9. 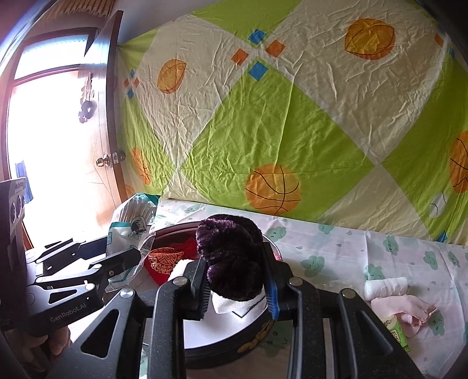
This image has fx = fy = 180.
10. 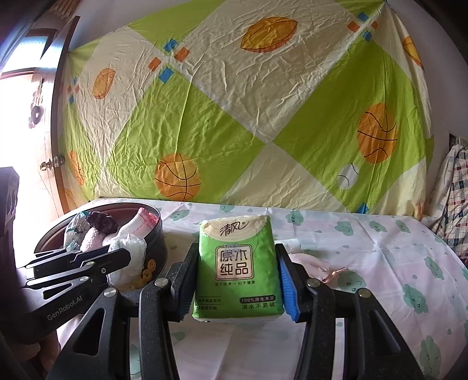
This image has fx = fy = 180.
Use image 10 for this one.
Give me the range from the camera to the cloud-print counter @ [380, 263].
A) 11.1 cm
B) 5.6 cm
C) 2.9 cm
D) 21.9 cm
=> D
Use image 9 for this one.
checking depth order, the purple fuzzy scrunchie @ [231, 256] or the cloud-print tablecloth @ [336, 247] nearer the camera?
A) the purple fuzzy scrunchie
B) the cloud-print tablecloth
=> A
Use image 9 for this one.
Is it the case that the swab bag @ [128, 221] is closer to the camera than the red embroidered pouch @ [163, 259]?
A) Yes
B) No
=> A
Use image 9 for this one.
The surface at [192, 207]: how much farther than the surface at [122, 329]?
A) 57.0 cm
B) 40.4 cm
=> A
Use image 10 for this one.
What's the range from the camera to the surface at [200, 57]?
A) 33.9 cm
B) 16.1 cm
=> A
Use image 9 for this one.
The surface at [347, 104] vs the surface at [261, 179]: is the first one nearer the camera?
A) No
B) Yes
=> B
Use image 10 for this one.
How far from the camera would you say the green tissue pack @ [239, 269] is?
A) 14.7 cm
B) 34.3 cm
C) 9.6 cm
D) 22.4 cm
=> C
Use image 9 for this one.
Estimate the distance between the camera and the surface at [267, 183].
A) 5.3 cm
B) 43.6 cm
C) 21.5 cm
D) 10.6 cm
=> B
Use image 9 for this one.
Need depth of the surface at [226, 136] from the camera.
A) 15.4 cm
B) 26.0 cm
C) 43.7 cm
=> C
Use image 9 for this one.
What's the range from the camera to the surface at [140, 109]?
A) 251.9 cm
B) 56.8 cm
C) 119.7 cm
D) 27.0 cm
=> B
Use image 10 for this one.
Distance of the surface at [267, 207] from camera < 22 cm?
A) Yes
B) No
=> B
